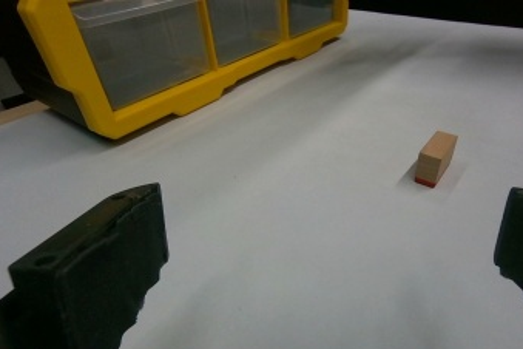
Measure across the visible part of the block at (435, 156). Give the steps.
Physical size ~ 4.1 cm
Endpoints: (424, 185), (445, 132)
Size in the image = sqrt((445 - 424)**2 + (185 - 132)**2) = 57 px
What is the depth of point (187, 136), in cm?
29.7
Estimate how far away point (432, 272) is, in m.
0.177
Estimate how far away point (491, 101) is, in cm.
33.1
